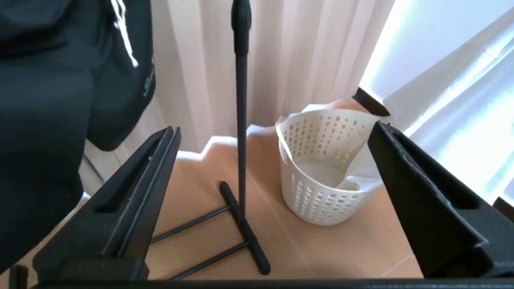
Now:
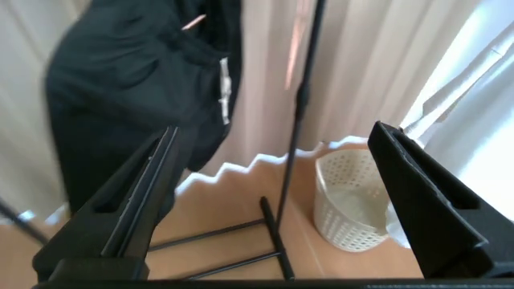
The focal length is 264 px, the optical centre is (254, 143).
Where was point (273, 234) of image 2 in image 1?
[239, 221]
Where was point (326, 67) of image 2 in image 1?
[271, 18]
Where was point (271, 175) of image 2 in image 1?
[229, 157]
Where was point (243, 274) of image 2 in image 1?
[210, 276]
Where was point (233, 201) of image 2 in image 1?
[188, 192]
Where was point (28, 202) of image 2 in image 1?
out of view
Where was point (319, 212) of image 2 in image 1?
[288, 187]
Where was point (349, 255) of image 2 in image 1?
[328, 230]
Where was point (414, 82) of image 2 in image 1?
[368, 32]
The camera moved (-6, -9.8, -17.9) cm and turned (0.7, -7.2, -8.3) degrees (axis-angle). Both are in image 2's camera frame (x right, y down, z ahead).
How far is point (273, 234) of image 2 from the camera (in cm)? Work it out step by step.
In image 1: (239, 221)
Lens distortion: small
Without the rotation = (239, 221) rotated by (-0.7, 7.2, 8.3) degrees = (261, 224)
Shift in x = 261 - 273 = -12 px
Pixels from centre = 261 - 254 = 7 px
Depth = (focal length × move right - pixels from centre × move ahead) / shift = (264 × (-6) - 7 × (-17.9)) / (-12) = (-1584 - (-125.3)) / (-12) = -1458.7 / (-12) = 121.6 cm
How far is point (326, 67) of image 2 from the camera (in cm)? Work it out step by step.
In image 1: (271, 18)
Lens distortion: small
Without the rotation = (271, 18) rotated by (-0.7, 7.2, 8.3) degrees = (323, 26)
Shift in y = 26 - 67 = -41 px
Pixels from centre = 26 - 143 = -117 px
Depth = (focal length × move down - pixels from centre × move ahead) / shift = (264 × (-9.8) - (-117) × (-17.9)) / (-41) = (-2587.2 - 2094.3) / (-41) = -4681.5 / (-41) = 114.2 cm
